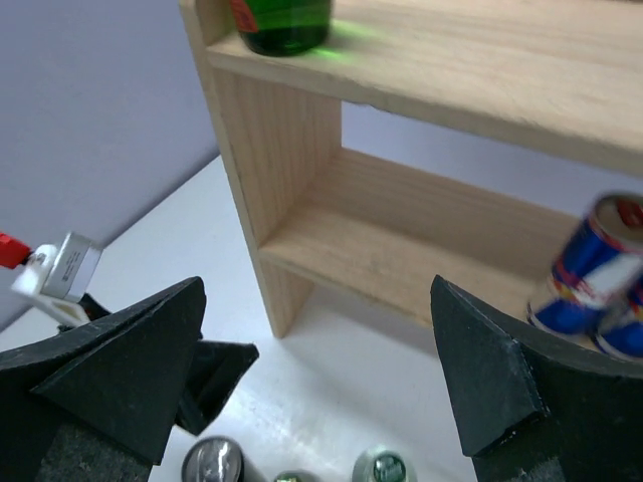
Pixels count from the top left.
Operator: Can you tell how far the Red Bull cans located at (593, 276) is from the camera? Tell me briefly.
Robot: The distance from the camera to the Red Bull cans located at (593, 276) is 273 mm.
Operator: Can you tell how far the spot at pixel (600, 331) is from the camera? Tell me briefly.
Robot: The distance from the camera to the spot at pixel (600, 331) is 321 mm.
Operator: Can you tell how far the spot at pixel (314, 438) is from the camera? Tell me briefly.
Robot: The distance from the camera to the spot at pixel (314, 438) is 494 mm.
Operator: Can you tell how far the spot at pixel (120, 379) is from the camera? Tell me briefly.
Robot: The distance from the camera to the spot at pixel (120, 379) is 92 mm.
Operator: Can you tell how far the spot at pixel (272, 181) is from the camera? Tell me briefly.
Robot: The distance from the camera to the spot at pixel (272, 181) is 397 mm.
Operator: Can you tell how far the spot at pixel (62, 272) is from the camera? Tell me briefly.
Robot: The distance from the camera to the spot at pixel (62, 272) is 242 mm.
